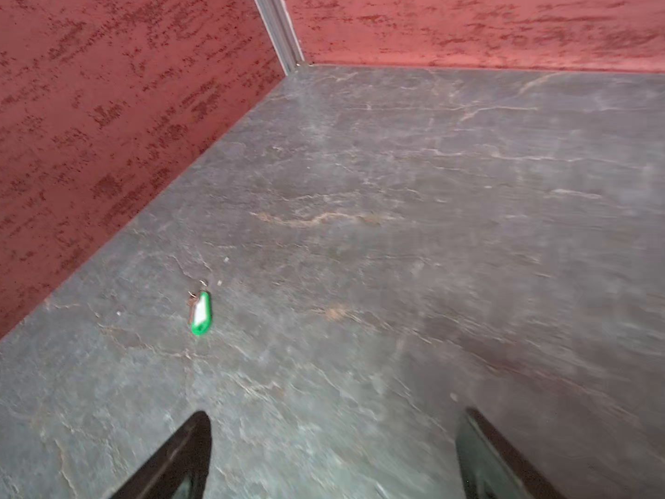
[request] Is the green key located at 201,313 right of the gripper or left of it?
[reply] Left.
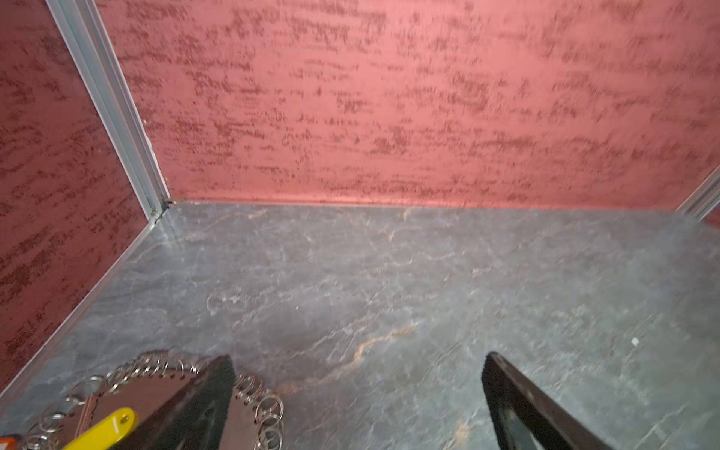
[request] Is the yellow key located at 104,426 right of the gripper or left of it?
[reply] Left.
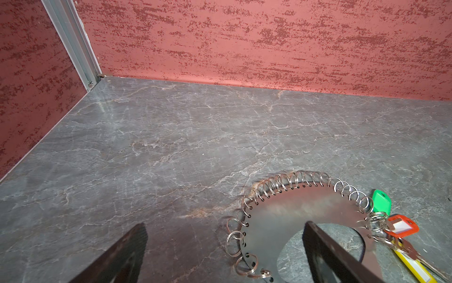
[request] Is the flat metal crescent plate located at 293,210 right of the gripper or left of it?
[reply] Right.
